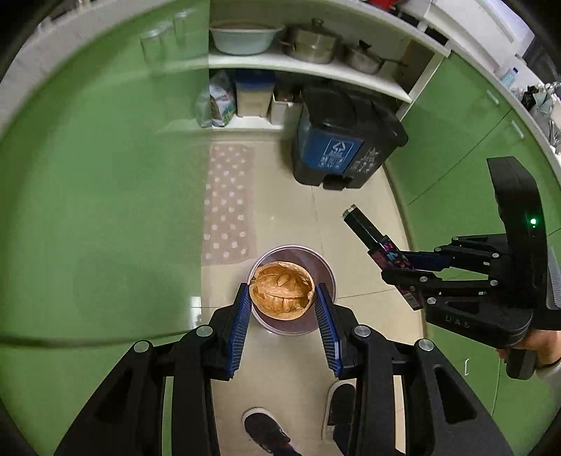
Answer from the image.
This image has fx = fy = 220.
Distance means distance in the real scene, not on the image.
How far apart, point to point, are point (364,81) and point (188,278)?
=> 0.981 m
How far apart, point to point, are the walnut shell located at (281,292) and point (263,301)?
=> 0.012 m
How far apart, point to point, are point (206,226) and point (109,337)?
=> 0.672 m
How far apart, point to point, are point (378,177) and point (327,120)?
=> 0.581 m
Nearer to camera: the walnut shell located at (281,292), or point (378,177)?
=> the walnut shell located at (281,292)
